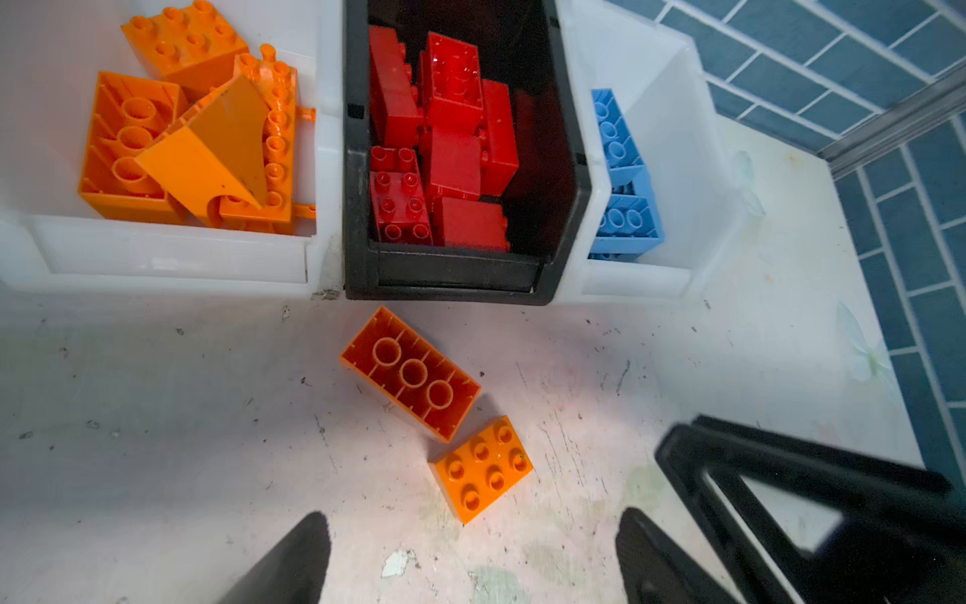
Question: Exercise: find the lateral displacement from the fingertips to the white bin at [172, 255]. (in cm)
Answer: 12.4 centimetres left to line up with the white bin at [172, 255].

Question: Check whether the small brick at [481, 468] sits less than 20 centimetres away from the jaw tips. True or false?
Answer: True

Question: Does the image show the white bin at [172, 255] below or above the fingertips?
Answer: In the image, the white bin at [172, 255] is above the fingertips.

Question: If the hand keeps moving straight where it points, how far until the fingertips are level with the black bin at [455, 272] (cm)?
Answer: 11.3 centimetres along the approach axis.

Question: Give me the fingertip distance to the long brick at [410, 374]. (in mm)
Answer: approx 85 millimetres

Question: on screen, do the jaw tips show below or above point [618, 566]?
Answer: In the image, the jaw tips are above point [618, 566].

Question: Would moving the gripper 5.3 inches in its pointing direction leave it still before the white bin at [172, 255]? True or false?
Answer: False

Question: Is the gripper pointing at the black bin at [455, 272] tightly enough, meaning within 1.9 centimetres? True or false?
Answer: False

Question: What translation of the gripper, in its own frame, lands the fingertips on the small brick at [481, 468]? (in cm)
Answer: The hand-frame displacement from the fingertips to the small brick at [481, 468] is 0.5 centimetres right, 5.6 centimetres down and 6.5 centimetres forward.

